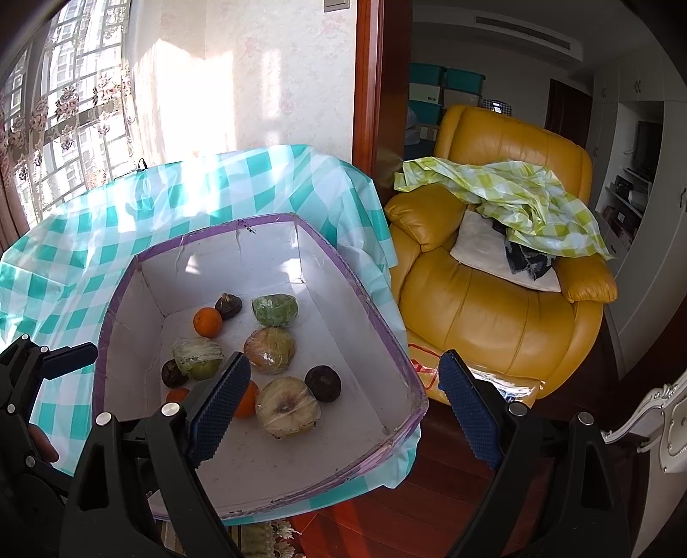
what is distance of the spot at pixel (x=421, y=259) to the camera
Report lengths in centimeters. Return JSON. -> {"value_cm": 82.8}
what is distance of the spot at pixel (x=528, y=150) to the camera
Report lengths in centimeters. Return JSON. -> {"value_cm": 85.4}
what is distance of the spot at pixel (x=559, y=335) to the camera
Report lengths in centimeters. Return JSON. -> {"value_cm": 60.8}
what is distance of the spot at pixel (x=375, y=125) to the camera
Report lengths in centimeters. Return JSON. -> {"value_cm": 62.9}
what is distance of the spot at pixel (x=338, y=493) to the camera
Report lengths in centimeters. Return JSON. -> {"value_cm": 18.7}
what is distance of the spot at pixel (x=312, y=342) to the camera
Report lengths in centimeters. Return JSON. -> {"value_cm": 32.5}
